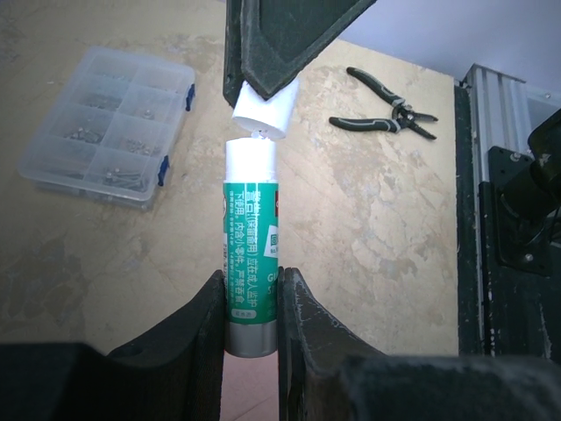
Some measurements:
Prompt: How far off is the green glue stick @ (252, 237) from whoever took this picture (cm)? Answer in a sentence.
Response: The camera depth at the green glue stick @ (252, 237) is 12.4 centimeters.

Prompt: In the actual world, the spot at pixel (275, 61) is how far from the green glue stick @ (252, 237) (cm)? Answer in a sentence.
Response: Between the spot at pixel (275, 61) and the green glue stick @ (252, 237), the distance is 5.7 centimeters.

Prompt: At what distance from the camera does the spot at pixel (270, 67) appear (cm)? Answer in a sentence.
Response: The image puts the spot at pixel (270, 67) at a depth of 12.1 centimeters.

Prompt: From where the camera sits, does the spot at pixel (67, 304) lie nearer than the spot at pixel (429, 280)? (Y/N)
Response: Y

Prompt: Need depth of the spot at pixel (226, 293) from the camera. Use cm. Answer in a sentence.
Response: The spot at pixel (226, 293) lies at roughly 12.3 centimeters from the camera.

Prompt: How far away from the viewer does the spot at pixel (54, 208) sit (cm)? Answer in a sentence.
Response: Seen from the camera, the spot at pixel (54, 208) lies at a depth of 40.0 centimeters.

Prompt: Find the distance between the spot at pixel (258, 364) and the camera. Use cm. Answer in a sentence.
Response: As far as I can tell, the spot at pixel (258, 364) is 35.5 centimeters from the camera.

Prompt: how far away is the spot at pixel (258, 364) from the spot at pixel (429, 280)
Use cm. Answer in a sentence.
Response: The Euclidean distance from the spot at pixel (429, 280) to the spot at pixel (258, 364) measures 22.3 centimeters.

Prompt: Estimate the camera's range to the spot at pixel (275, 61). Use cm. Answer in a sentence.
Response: Along the camera's viewing axis, the spot at pixel (275, 61) is 12.1 centimeters out.

